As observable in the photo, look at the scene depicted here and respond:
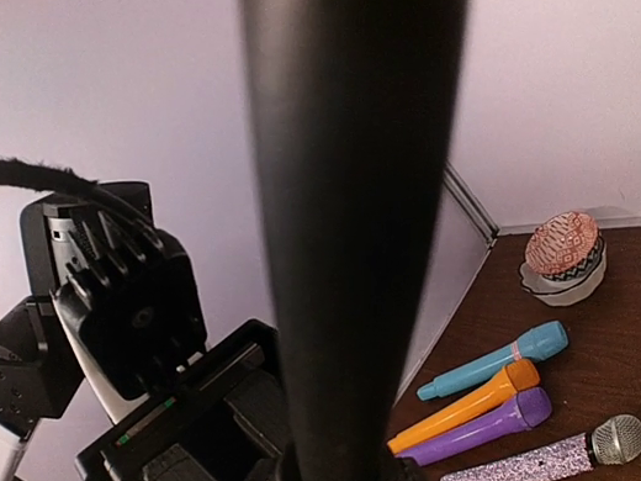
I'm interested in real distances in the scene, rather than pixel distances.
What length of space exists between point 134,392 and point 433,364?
60.2cm

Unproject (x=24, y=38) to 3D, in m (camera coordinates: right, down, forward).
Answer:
(-0.440, -0.301, 0.464)

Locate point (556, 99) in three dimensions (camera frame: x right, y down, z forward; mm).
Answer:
(324, -197, 492)

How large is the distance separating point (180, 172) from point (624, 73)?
0.606 meters

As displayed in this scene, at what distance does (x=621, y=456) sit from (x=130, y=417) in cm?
41.1

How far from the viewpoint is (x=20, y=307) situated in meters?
0.204

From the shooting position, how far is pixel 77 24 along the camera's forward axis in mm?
501

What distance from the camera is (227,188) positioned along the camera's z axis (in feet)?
1.964

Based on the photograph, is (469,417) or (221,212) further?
(221,212)

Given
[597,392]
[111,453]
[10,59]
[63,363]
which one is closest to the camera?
[111,453]

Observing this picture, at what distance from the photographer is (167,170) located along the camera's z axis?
0.562m

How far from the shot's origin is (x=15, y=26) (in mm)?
456

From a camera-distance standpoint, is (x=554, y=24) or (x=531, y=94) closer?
(x=554, y=24)

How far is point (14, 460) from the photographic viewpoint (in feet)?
0.676

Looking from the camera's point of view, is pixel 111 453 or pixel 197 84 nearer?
pixel 111 453

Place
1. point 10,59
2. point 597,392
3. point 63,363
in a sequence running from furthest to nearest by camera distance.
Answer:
point 10,59
point 597,392
point 63,363

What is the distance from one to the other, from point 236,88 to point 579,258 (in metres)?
0.553

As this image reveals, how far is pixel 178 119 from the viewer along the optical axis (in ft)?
1.871

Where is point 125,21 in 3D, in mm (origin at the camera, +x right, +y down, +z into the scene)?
(-300, -336, 535)

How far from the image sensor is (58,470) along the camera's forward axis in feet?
1.511

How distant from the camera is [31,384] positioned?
178 mm

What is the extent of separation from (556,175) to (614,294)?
8.66 inches

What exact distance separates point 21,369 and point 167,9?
23.17 inches
